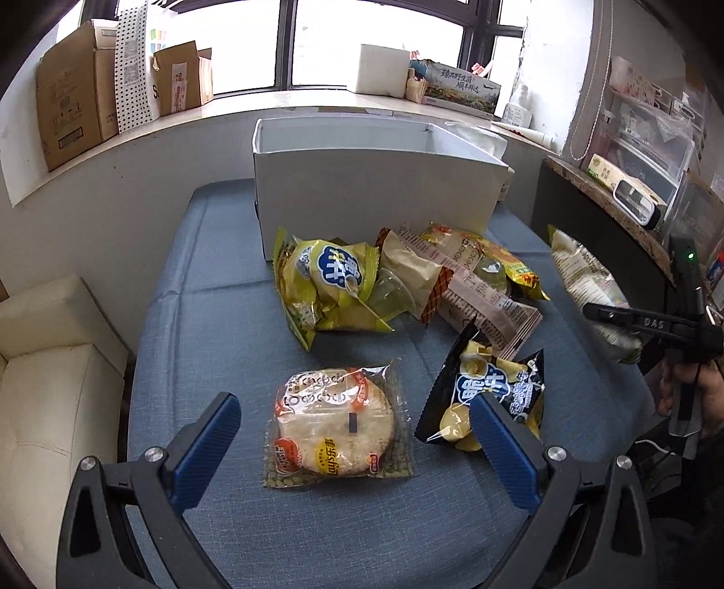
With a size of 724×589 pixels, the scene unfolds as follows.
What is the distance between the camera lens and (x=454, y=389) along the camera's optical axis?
18.8 centimetres

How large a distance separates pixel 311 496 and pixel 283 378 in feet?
0.294

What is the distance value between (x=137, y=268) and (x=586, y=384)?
82.1cm

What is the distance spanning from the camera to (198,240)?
30.3 centimetres

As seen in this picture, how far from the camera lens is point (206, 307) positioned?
0.235 meters

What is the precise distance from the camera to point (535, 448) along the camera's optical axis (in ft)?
0.216

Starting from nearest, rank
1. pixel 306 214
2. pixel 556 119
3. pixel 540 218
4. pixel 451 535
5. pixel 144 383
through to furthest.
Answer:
pixel 451 535 → pixel 144 383 → pixel 306 214 → pixel 556 119 → pixel 540 218

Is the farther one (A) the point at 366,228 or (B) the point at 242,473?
(A) the point at 366,228

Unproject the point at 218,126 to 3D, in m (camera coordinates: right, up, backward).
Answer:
(-0.238, 0.322, -0.354)

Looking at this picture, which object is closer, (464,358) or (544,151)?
(464,358)

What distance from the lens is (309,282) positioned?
0.193 meters

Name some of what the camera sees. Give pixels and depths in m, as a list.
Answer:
- brown-edged packet (414,272): 0.229 m
- table (217,326): 0.223 m
- round rice cracker pack (334,429): 0.162 m
- yellow chip bag (328,283): 0.186 m
- long pinkish wrapper (491,306): 0.220 m
- black chip bag (519,390): 0.167 m

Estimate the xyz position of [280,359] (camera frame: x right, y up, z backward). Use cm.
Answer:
(-6.0, -3.6, -21.1)

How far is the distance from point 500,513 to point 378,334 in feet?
0.582

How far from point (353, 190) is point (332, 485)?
0.816 ft

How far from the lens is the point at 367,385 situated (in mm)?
185

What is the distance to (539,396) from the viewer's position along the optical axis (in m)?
0.162

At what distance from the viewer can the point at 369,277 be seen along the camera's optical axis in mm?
226
